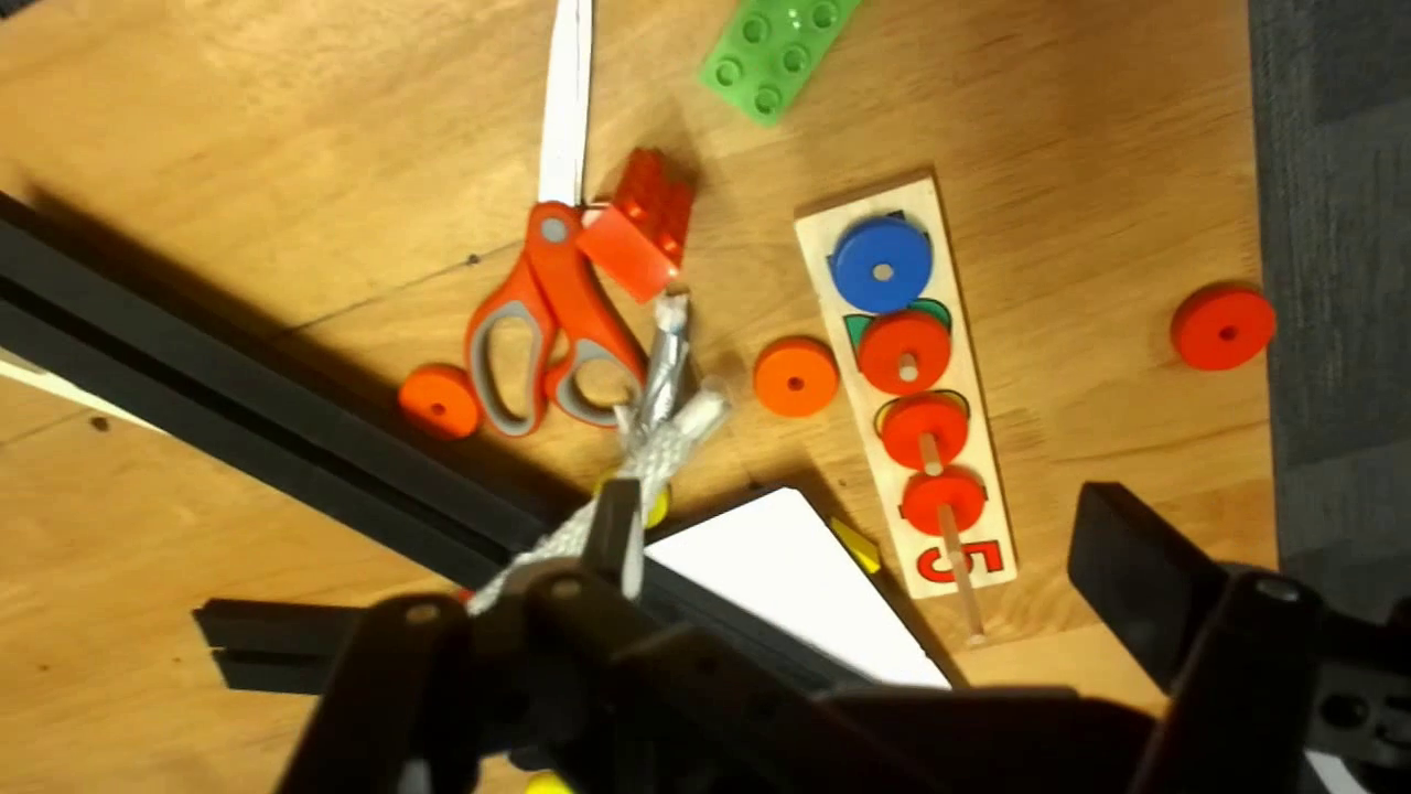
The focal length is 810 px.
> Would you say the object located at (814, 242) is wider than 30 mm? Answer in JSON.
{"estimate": true}
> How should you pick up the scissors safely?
By the handles, with the blades closed.
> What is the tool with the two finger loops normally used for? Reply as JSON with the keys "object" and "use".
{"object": "scissors", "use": "cutting things such as paper or string"}
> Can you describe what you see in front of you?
Past my black gripper parts, a wooden surface holds orange-handled scissors, red and green toy bricks, loose red and orange discs, a frayed whitish cord, and a wooden board marked with a 5 that has coloured discs on it.
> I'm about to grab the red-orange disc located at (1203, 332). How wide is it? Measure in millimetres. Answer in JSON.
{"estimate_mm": 40}
